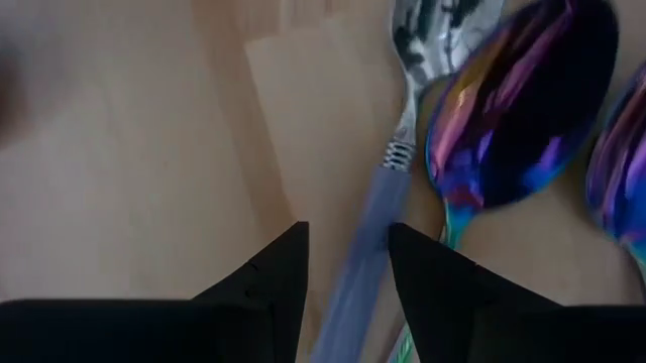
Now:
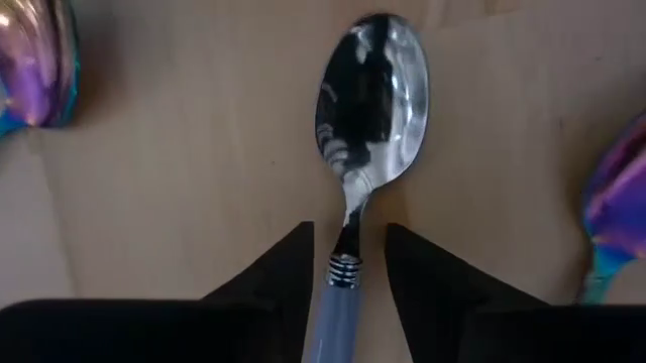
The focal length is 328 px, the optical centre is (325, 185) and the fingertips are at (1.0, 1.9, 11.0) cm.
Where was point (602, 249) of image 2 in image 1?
[451, 207]
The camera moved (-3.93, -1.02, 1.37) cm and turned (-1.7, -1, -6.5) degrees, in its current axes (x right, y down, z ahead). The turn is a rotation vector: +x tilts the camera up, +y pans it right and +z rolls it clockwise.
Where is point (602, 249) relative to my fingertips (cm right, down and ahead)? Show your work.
Same point in image 1: (451, 207)
Lens distortion: small
With the camera's turn undone = (451, 207) rotated by (1.7, 1, 6.5) degrees = (455, 212)
Parallax in x = 455 - 602 = -147 px
Pixels from centre = 455 - 325 = 130 px
Depth = (focal length * move right - pixels from centre * move ahead) / parallax = (328 * (-3.93) - 130 * 1.37) / (-147) = (-1289.04 - 178.1) / (-147) = -1467.14 / (-147) = 10.0 cm
Right of the camera: about 8.6 cm
Down from the camera: about 2.0 cm
From the fingertips = (right, down, depth) - fingertips = (8.6, 2.0, 10.0) - (1.0, 1.9, 11.0) = (7.6, 0.1, -1.0) cm
Between the fingers? no
